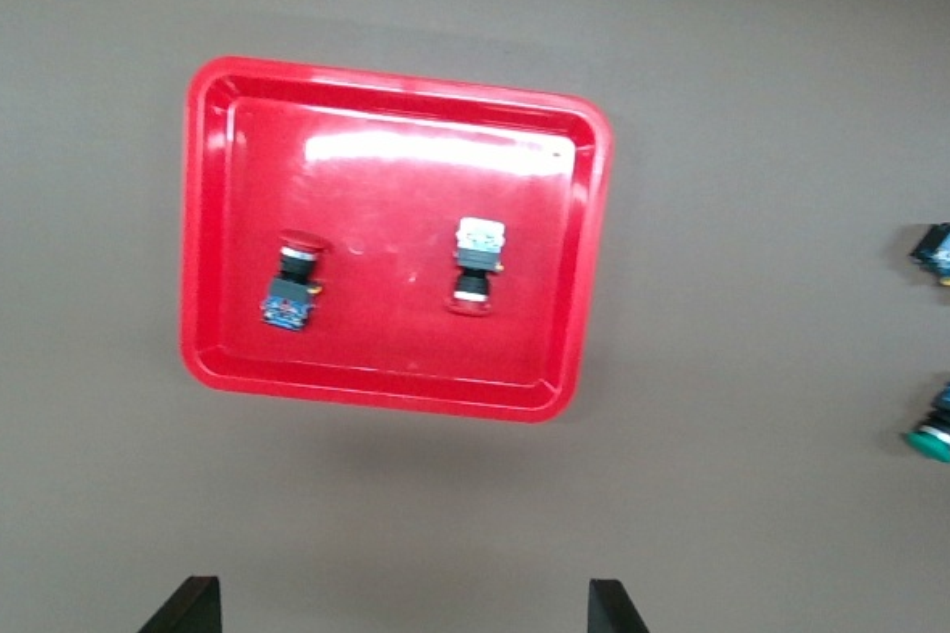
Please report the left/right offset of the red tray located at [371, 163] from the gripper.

left 5.2 cm

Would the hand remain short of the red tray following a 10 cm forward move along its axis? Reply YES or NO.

YES

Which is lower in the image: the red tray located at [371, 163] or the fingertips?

the fingertips

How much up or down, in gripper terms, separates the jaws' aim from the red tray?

up 19.0 cm

